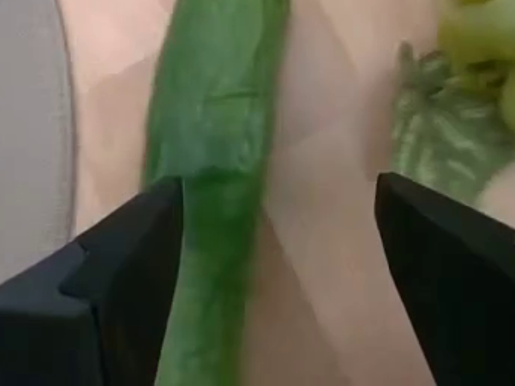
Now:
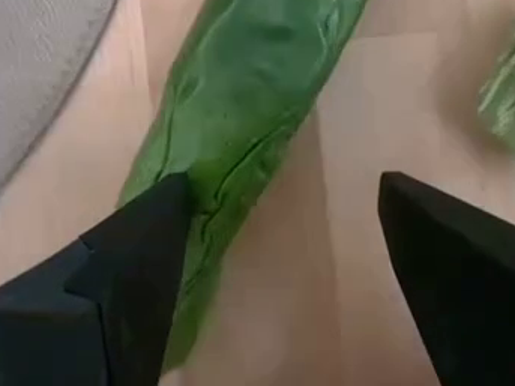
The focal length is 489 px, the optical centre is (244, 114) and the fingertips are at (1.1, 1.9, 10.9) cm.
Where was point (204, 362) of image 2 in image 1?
out of view
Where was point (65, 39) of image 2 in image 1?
[40, 231]
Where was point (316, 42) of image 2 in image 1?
[237, 174]
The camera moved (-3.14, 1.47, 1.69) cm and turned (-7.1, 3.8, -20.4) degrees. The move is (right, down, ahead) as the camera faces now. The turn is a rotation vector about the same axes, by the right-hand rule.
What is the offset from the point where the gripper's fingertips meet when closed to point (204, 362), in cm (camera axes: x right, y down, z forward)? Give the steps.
Same point in image 1: out of view, so can't triangulate
Depth by eye ~ 13.6 cm
Right of the camera = (x - centre x) * depth / focal length = (204 - 244) * 13.6 / 489 = -1.1 cm
Down from the camera = (y - centre y) * depth / focal length = (362 - 114) * 13.6 / 489 = 6.9 cm
Offset = (right, down, depth) - fingertips = (-1.1, 6.9, 13.6) - (1.1, 1.9, 10.9) = (-2.2, 5.0, 2.7) cm
If I closed now, would that point be between the fingertips? no
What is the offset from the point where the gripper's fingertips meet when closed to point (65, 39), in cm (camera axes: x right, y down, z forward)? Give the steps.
Same point in image 1: (40, 231)
Lens distortion: small
Corrected for the turn = (40, 231) rotated by (7.1, -3.8, 20.4) degrees = (-14, 87)
Parallax in x = -14 - 65 = -79 px
Pixels from centre = -14 - 244 = -258 px
Depth = (focal length * move right - pixels from centre * move ahead) / parallax = (489 * (-3.14) - (-258) * 1.69) / (-79) = (-1535.46 - (-436.02)) / (-79) = -1099.44 / (-79) = 13.9 cm
Right of the camera = (x - centre x) * depth / focal length = (65 - 244) * 13.9 / 489 = -5.1 cm
Down from the camera = (y - centre y) * depth / focal length = (39 - 114) * 13.9 / 489 = -2.1 cm
Offset = (right, down, depth) - fingertips = (-5.1, -2.1, 13.9) - (1.1, 1.9, 10.9) = (-6.2, -4.0, 3.0) cm
If I closed now, would that point be between the fingertips? no
